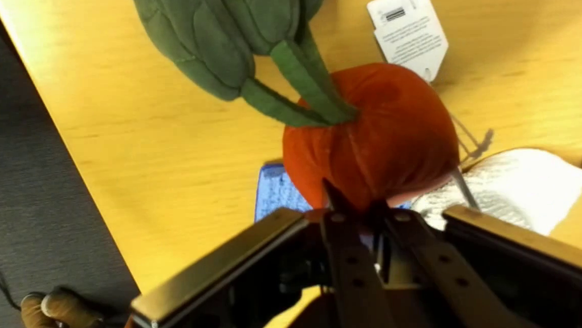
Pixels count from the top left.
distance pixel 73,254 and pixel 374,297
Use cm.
About 149.4 centimeters.
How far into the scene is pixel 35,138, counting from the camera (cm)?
104.8 centimeters or so.
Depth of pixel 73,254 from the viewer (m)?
Somewhere near 1.316 meters.
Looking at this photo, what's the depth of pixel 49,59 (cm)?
I'd estimate 19.8 centimeters.
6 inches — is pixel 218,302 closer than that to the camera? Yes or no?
Yes
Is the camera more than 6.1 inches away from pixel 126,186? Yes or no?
Yes
